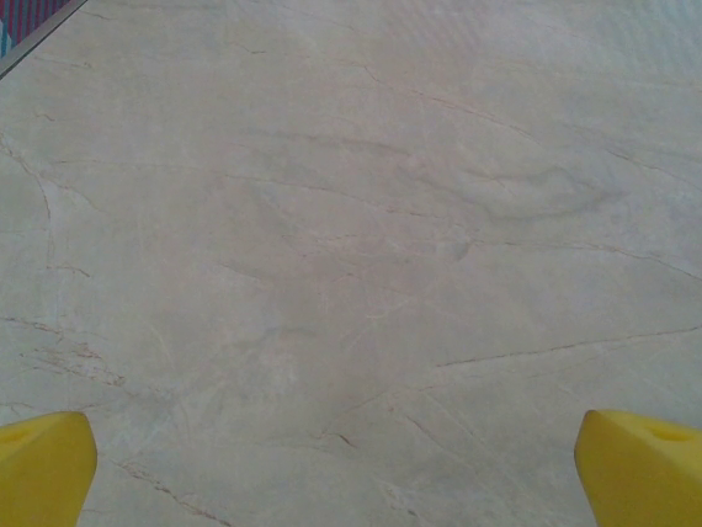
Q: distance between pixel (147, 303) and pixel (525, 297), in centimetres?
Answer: Roughly 14.1 centimetres.
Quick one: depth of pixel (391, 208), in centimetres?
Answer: About 21.0 centimetres from the camera.
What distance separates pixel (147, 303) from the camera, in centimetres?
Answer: It's 17.5 centimetres away.
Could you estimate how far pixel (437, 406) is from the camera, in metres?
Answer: Approximately 0.157 metres.
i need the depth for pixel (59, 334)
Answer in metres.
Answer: Maybe 0.166 metres.
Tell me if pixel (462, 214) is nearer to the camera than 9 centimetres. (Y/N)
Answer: N.
